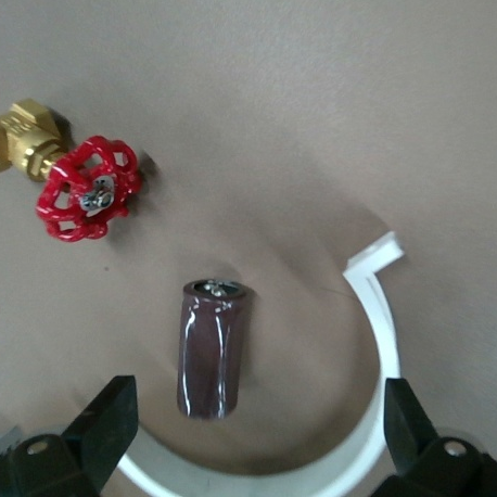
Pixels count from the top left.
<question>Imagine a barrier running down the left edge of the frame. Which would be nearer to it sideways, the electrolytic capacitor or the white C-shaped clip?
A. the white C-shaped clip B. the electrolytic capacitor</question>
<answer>B</answer>
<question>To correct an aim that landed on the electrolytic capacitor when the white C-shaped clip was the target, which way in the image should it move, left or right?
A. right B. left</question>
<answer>A</answer>
